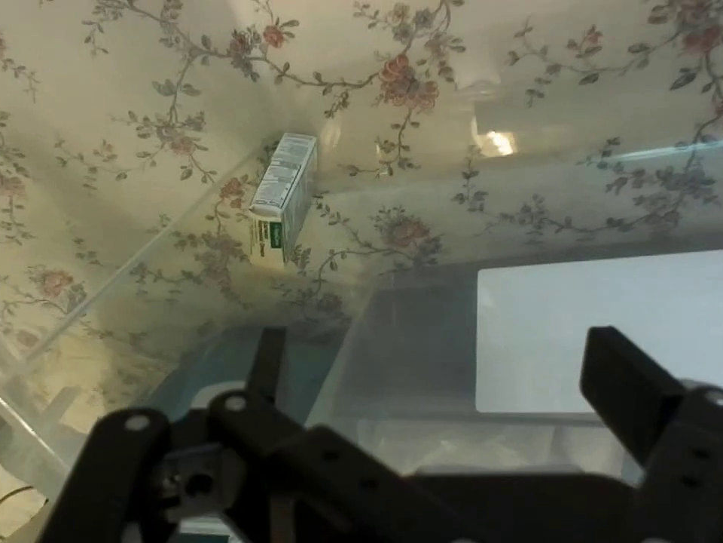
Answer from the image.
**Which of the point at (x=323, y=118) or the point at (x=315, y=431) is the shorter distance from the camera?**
Looks like the point at (x=315, y=431).

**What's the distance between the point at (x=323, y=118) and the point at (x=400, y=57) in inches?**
Around 2.6 inches.

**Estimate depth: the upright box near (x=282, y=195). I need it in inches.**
Roughly 13.4 inches from the viewpoint.

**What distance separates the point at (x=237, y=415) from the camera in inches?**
Its depth is about 4.3 inches.

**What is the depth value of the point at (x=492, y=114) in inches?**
It's about 14.7 inches away.

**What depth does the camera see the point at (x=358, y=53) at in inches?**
The depth is 14.2 inches.

